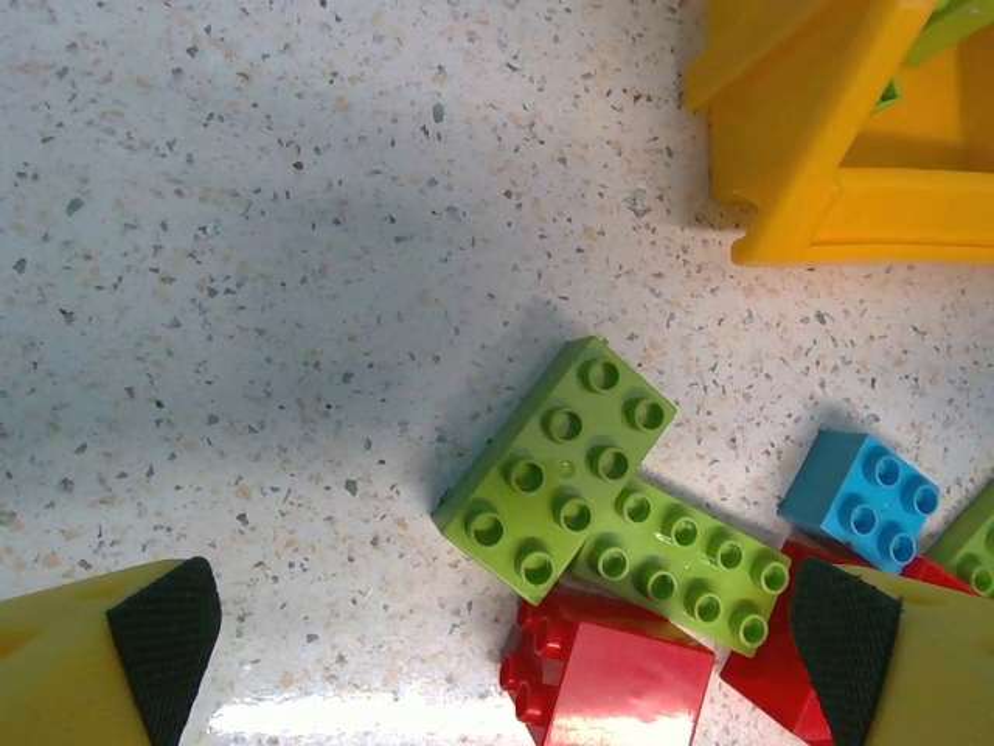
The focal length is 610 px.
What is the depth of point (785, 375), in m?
0.192
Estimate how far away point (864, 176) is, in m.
0.146
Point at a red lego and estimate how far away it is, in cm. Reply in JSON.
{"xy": [601, 672], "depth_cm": 14.0}
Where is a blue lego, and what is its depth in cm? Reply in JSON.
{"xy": [854, 493], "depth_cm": 17.3}
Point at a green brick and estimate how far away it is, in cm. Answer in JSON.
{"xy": [522, 512], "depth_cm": 15.1}
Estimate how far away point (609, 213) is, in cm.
17.9
